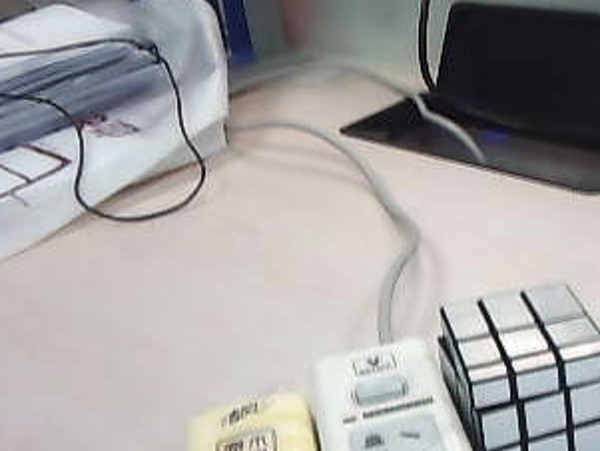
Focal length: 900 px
(1) depth of the spot at (467, 422)
Report lengths in inches. Format: JSON
Solution: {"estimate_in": 14.0}
(2) depth of the spot at (483, 90)
Report lengths in inches. Format: JSON
Solution: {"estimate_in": 29.6}
(3) depth of the spot at (152, 92)
Report lengths in inches. Format: JSON
Solution: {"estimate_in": 32.4}
(4) depth of the spot at (152, 6)
Report lengths in inches. Format: JSON
Solution: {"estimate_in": 35.2}
(5) depth of the spot at (214, 40)
Report lengths in inches. Format: JSON
Solution: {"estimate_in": 32.8}
